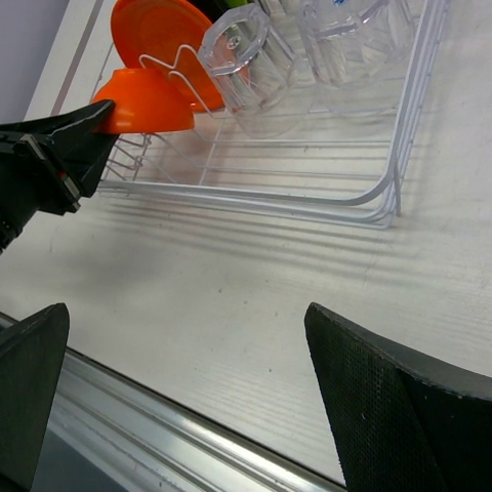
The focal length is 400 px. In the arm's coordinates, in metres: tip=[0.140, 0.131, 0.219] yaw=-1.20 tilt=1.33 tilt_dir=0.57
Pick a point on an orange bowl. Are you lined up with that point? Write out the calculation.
Orange bowl: at (151, 107)
Going straight down, the gripper lands at: (355, 359)
Offset right in the image ≈ -0.116 m
Offset up in the image ≈ 0.222 m
Image right, in the arm's axes = (cos(yaw), sin(yaw)) = (cos(-1.20), sin(-1.20)) = (0.362, -0.932)
Image up, in the arm's axes = (-sin(yaw), cos(yaw)) = (0.932, 0.362)
Move = offset right × image right + offset up × image up = -0.116 × (0.362, -0.932) + 0.222 × (0.932, 0.362) = (0.165, 0.188) m
New position = tip + move = (0.140, 0.131) + (0.165, 0.188) = (0.305, 0.319) m
Distance to move = √(0.165² + 0.188²) = 0.250 m
Lined up (within 0.02 m)? 0.250 ≥ 0.02, so no
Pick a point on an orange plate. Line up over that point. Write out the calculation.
Orange plate: at (153, 28)
Going straight down, the gripper lands at: (355, 359)
Offset right in the image ≈ -0.118 m
Offset up in the image ≈ 0.326 m
Image right, in the arm's axes = (cos(yaw), sin(yaw)) = (cos(-1.20), sin(-1.20)) = (0.362, -0.932)
Image up, in the arm's axes = (-sin(yaw), cos(yaw)) = (0.932, 0.362)
Move = offset right × image right + offset up × image up = -0.118 × (0.362, -0.932) + 0.326 × (0.932, 0.362) = (0.261, 0.228) m
New position = tip + move = (0.140, 0.131) + (0.261, 0.228) = (0.401, 0.359) m
Distance to move = √(0.261² + 0.228²) = 0.347 m
Lined up to begin with (within 0.02 m)? 0.347 ≥ 0.02, so no
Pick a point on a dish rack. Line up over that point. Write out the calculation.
Dish rack: at (337, 169)
Going straight down, the gripper lands at: (355, 359)
Offset right in the image ≈ 0.009 m (as if seen from straight overhead; perspective puts the point's pixel left of the landing spot)
Offset up in the image ≈ 0.164 m
Image right, in the arm's axes = (cos(yaw), sin(yaw)) = (cos(-1.20), sin(-1.20)) = (0.362, -0.932)
Image up, in the arm's axes = (-sin(yaw), cos(yaw)) = (0.932, 0.362)
Move = offset right × image right + offset up × image up = 0.009 × (0.362, -0.932) + 0.164 × (0.932, 0.362) = (0.156, 0.051) m
New position = tip + move = (0.140, 0.131) + (0.156, 0.051) = (0.296, 0.182) m
Distance to move = √(0.156² + 0.051²) = 0.164 m
Lined up to begin with (within 0.02 m)? 0.164 ≥ 0.02, so no
